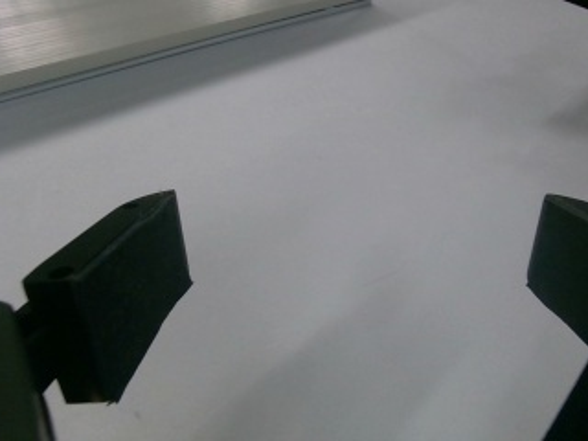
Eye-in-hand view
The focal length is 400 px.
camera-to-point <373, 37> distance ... 13.4 inches
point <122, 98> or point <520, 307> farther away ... point <122, 98>
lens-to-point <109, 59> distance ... 10.4 inches
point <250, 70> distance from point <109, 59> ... 3.6 inches
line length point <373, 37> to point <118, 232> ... 12.7 inches
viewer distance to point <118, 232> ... 3.2 inches
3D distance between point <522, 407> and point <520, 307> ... 1.8 inches
